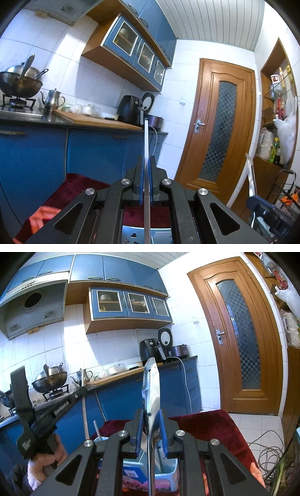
> Looking at this photo, is pixel column 179, row 325 farther from the camera than the dark red cloth at pixel column 215, row 426?
yes
> For the pale blue utensil box at pixel column 168, row 473 and the shiny steel spatula at pixel column 151, row 387, how much farther from the camera is the first? Answer in a sentence.
It's 0.9 in deeper.
> Which of pixel column 112, row 405 and pixel column 100, row 380 is at the front, depth-wise? Answer in a sentence.
Pixel column 112, row 405 is closer to the camera.
> Which lies at a shorter distance from the camera: pixel column 117, row 405 or pixel column 236, row 324? Answer in a sentence.
Pixel column 117, row 405 is closer to the camera.
> Pixel column 219, row 397 or pixel column 142, row 291, which one's closer? Answer in a sentence.
Pixel column 142, row 291 is the nearer one.
